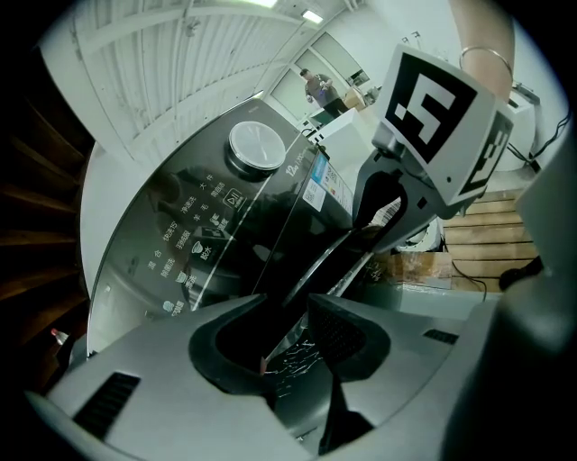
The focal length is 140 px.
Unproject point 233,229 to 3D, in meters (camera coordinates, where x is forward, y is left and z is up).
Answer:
(0.121, 0.051, -0.001)

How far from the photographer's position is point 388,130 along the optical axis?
0.08m

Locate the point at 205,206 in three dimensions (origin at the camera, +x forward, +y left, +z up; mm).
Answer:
(109, 74, 19)

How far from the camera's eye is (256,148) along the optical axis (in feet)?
0.42

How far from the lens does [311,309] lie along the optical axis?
92 millimetres

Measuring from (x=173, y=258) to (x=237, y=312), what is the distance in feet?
0.24

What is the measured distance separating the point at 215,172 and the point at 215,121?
7.1 cm

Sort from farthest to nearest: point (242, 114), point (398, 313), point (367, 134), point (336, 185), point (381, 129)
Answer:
point (367, 134)
point (336, 185)
point (242, 114)
point (381, 129)
point (398, 313)

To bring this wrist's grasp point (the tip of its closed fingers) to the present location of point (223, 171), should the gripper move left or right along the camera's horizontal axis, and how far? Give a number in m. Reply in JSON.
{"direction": "left", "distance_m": 0.072}

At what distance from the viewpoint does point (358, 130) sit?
4.593 ft

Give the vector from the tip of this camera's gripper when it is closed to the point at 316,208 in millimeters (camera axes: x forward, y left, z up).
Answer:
(79, -32, 82)

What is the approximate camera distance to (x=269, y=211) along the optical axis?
0.14 m

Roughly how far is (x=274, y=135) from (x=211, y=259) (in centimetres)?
15.2

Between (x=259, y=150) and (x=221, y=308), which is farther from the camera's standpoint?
(x=259, y=150)

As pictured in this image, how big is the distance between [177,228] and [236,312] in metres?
0.08

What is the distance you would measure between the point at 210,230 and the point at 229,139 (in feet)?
0.30

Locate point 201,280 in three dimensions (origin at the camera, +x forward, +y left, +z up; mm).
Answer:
(101, 74, -44)

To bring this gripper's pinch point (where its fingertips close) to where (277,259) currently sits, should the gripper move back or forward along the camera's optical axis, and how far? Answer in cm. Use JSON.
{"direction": "forward", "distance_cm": 3.3}

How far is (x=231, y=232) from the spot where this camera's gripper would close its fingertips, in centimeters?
7.9

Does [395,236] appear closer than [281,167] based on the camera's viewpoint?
Yes

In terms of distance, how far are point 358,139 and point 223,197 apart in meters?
2.01

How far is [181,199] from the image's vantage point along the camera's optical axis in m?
0.10

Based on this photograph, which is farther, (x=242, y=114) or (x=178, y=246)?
(x=242, y=114)

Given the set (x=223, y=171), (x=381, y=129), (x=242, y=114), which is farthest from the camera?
(x=242, y=114)

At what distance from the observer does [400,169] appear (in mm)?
111

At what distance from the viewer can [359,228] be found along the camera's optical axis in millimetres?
191

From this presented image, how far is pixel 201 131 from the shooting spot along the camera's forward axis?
0.11 meters
